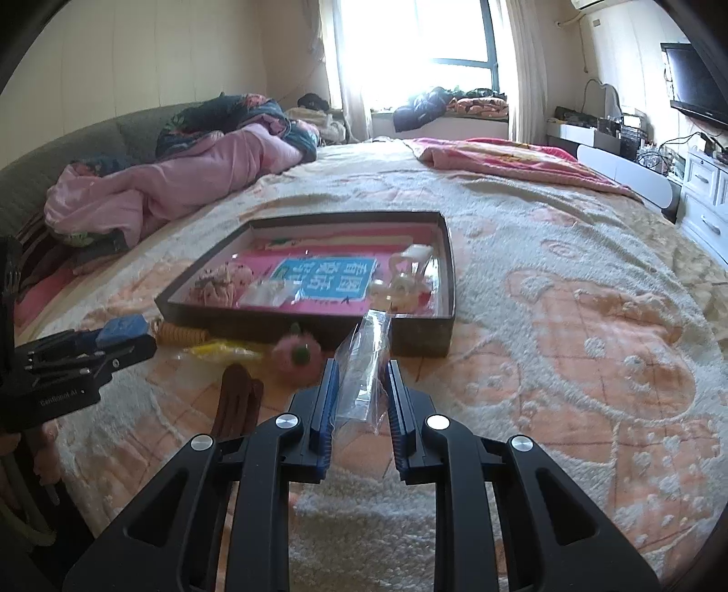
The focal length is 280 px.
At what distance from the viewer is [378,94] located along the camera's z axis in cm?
245.0

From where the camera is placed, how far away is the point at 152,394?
0.184m

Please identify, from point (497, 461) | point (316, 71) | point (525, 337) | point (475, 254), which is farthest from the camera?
point (316, 71)

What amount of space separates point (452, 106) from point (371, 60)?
105.8 cm

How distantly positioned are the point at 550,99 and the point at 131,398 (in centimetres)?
338.5

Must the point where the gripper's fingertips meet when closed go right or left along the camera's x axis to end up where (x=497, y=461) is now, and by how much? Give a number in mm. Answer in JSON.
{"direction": "right", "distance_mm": 37}

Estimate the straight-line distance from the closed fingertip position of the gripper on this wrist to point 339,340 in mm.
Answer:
82

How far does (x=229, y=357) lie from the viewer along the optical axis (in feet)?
0.590

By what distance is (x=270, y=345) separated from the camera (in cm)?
23.1

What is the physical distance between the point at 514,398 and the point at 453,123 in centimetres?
287.0

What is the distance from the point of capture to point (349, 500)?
11.6cm

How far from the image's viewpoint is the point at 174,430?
0.513ft

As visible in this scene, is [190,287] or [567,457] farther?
[190,287]

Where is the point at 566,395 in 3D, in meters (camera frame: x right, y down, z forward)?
(0.143, 0.067, 0.148)

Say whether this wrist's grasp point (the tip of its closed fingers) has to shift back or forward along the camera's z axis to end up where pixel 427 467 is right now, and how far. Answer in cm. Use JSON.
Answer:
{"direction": "back", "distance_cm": 6.7}

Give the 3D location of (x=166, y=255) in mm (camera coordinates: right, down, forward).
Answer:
(-397, -90, 466)

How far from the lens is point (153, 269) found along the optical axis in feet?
1.402

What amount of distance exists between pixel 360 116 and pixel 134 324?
8.970 feet

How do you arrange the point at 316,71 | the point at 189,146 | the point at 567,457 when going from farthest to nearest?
the point at 316,71 → the point at 189,146 → the point at 567,457

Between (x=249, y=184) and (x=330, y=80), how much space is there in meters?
2.077

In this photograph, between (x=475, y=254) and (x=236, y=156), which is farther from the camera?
(x=236, y=156)

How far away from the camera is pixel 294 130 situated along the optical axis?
3.699 ft

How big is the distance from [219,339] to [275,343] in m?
0.062

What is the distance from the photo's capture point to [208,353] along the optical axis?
188 mm

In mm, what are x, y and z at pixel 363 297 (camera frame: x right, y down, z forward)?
(3, -2, 274)

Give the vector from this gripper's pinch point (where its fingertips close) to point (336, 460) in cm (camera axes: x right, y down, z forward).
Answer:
(-1.5, 5.4, 0.8)
